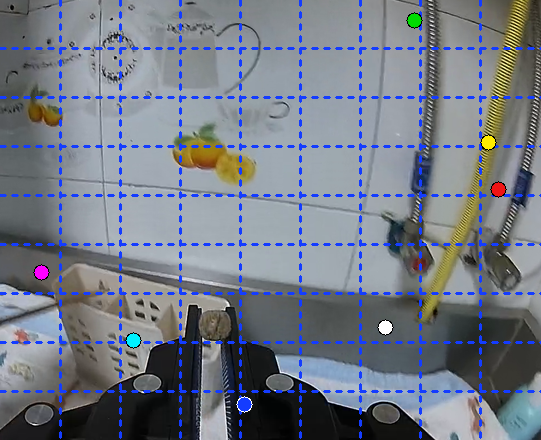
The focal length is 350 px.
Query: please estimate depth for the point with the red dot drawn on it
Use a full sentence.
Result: The point with the red dot drawn on it appears at a camera distance of 36 cm.
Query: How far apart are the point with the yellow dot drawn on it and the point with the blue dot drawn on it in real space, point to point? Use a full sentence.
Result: Taking depth into account, the point with the yellow dot drawn on it and the point with the blue dot drawn on it are 36 cm apart.
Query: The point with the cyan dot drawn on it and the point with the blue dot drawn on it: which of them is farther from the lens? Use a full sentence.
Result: Between the point with the blue dot drawn on it and the point with the cyan dot drawn on it, the one that lies farther from the camera is the point with the cyan dot drawn on it.
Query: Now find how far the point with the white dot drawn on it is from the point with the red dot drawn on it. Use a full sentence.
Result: The actual distance between the point with the red dot drawn on it and the point with the white dot drawn on it is close to 23 cm.
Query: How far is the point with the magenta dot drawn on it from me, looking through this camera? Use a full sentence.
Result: In camera coordinates, the point with the magenta dot drawn on it has a depth of 45 cm.
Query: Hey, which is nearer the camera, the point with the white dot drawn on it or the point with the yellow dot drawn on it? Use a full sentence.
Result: Between the point with the white dot drawn on it and the point with the yellow dot drawn on it, the one more in the foreground is the point with the yellow dot drawn on it.
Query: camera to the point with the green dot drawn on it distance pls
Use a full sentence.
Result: The point with the green dot drawn on it is at a depth of 32 cm.
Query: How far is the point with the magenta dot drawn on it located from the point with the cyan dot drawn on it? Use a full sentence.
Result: The real-world distance between the point with the magenta dot drawn on it and the point with the cyan dot drawn on it is approximately 27 cm.
